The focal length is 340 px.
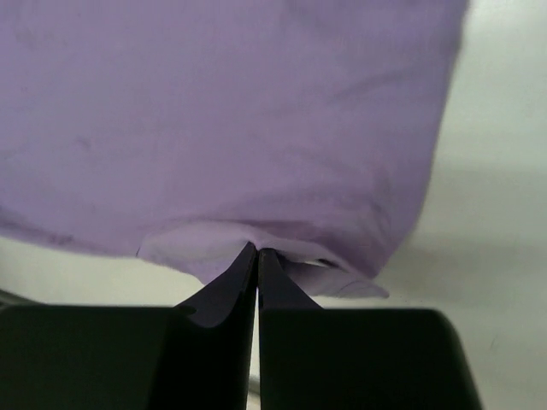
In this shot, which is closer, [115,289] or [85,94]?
[85,94]

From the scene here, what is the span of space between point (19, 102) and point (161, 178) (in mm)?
193

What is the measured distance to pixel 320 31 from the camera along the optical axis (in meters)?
0.187

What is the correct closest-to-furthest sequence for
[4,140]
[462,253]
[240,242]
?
[462,253] → [240,242] → [4,140]

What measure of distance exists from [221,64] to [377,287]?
0.591ft

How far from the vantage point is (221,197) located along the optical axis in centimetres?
25.2

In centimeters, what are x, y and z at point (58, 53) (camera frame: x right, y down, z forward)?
(-18.8, -13.7, 29.0)

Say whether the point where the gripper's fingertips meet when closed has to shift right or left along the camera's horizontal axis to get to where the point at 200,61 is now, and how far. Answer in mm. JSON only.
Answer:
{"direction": "left", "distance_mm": 44}

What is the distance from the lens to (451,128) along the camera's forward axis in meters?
0.177

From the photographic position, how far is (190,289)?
1.027ft

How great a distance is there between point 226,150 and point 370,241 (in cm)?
11.6

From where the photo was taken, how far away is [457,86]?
170 millimetres

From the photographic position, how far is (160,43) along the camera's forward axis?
238mm

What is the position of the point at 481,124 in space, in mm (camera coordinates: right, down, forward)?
(107, -44, 170)

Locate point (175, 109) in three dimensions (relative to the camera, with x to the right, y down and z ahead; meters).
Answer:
(-0.073, -0.075, 0.248)

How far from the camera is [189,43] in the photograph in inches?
8.94

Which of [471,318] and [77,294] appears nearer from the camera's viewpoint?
[471,318]

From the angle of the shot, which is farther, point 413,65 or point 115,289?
point 115,289

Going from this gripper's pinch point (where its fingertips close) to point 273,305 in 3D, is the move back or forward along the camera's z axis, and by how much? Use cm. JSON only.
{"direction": "back", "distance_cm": 6.9}

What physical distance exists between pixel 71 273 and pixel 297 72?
1.209 ft

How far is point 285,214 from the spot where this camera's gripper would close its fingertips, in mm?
81

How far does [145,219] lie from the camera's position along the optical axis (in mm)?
299

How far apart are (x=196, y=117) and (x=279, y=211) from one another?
92mm

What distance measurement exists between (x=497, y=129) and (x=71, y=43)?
321 millimetres

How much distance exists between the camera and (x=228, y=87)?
0.223 m

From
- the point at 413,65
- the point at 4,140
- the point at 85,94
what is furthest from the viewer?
the point at 4,140

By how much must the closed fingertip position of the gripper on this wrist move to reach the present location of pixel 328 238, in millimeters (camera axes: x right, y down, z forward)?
(42, 2, 68)
